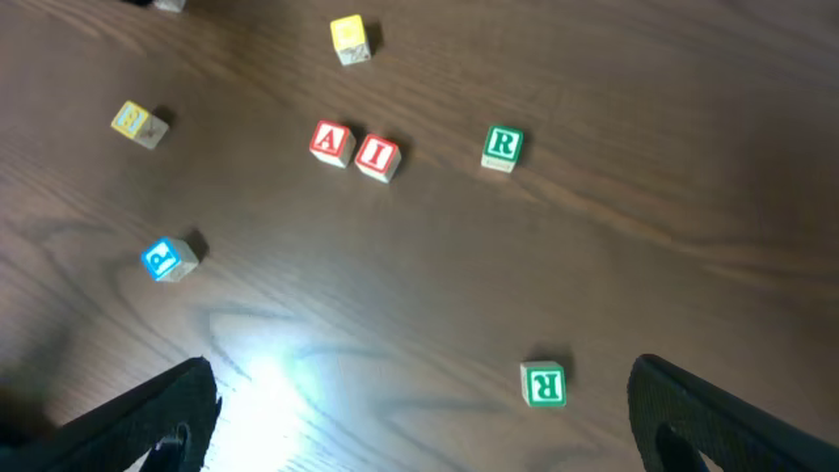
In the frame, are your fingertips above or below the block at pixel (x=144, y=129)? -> In the frame, the fingertips are below the block at pixel (x=144, y=129).
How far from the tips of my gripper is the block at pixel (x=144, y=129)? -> The fingertips are 0.435 meters from the block at pixel (x=144, y=129).
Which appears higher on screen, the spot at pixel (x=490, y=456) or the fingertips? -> The fingertips are higher in the image.
